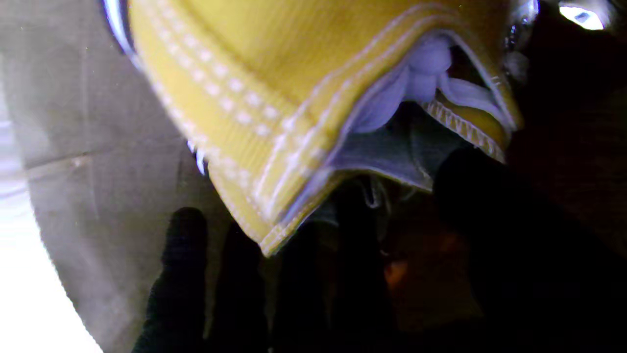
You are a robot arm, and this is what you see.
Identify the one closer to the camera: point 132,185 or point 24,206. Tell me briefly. Closer: point 24,206
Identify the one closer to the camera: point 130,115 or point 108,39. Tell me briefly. Closer: point 108,39
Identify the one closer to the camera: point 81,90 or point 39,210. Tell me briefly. Closer: point 81,90
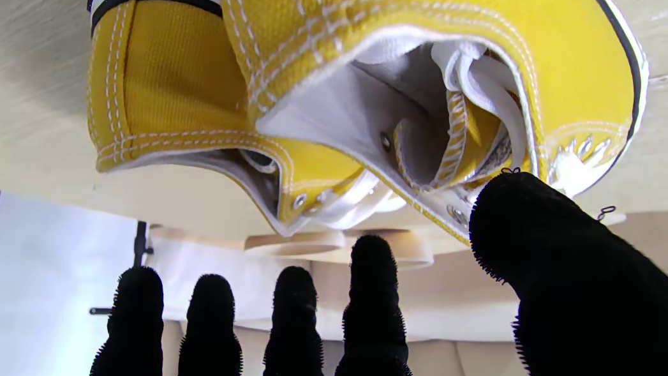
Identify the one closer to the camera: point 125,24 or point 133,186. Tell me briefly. Closer: point 125,24
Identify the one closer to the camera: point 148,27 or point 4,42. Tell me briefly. Closer: point 148,27
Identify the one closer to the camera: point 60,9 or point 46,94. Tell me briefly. Closer: point 60,9
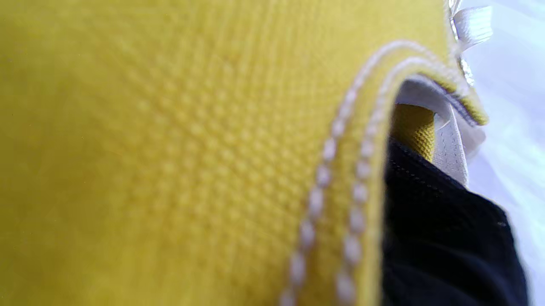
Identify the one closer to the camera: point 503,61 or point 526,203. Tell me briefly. Closer: point 526,203
